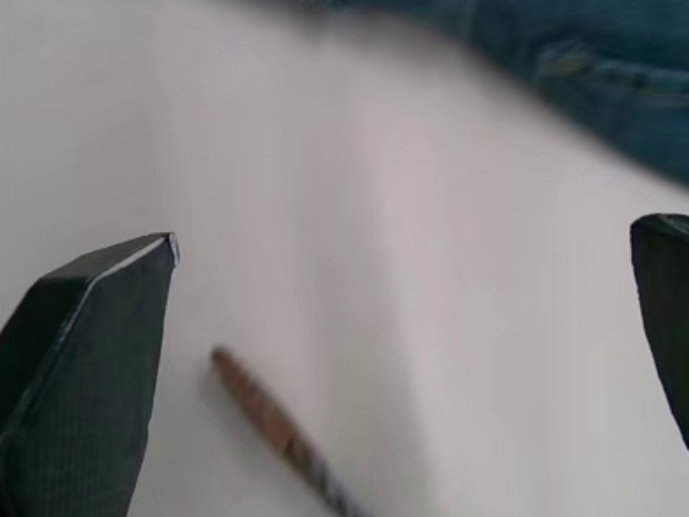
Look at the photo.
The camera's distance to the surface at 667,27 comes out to 20.9 centimeters.
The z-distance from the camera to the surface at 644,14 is 20.8 centimeters.
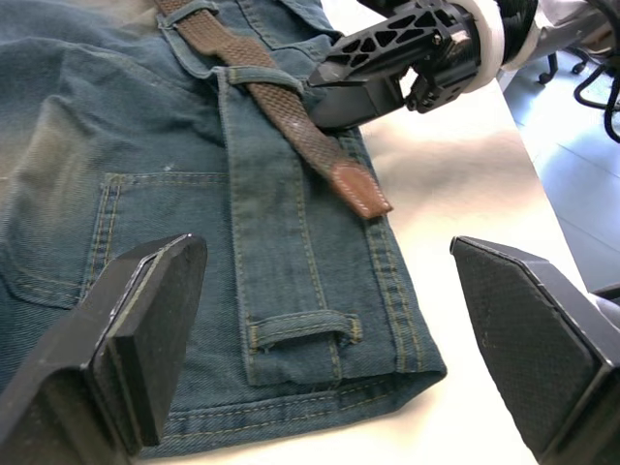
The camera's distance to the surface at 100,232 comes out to 19.2 centimeters.
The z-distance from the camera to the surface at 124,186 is 20.8 centimeters.
